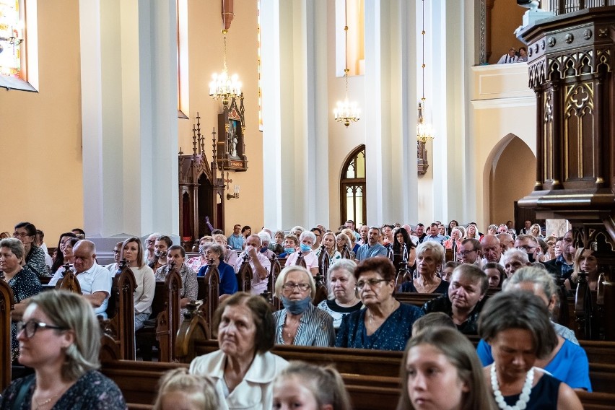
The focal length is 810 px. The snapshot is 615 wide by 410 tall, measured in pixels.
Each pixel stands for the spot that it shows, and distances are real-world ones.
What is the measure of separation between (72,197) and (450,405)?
45.4 ft

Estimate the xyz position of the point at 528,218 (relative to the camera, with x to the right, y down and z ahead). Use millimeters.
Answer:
(6597, 398, 24234)

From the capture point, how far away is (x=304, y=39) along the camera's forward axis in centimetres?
1381

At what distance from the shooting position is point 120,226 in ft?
32.8

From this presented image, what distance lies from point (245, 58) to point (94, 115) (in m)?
11.9

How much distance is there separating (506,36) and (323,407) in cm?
2303

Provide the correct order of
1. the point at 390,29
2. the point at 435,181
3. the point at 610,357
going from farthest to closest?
1. the point at 435,181
2. the point at 390,29
3. the point at 610,357

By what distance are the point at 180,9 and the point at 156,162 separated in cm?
932

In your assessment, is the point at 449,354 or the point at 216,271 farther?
the point at 216,271

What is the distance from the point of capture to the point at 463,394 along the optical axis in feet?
8.00

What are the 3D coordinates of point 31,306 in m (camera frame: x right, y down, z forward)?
(-0.96, 0.35, 2.82)

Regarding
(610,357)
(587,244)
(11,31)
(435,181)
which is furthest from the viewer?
(435,181)

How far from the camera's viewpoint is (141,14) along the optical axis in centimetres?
999

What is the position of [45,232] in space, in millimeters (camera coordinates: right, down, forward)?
(-4744, 489, 14695)

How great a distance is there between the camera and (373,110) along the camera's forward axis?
16984 millimetres

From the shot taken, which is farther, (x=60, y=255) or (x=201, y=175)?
(x=201, y=175)

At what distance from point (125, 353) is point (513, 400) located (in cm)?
503

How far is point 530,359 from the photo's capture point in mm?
2955

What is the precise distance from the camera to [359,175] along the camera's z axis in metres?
24.0

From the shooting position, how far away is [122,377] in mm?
4066

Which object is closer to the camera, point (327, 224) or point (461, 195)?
point (327, 224)

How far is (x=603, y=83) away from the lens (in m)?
6.94

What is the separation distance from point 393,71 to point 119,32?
817cm
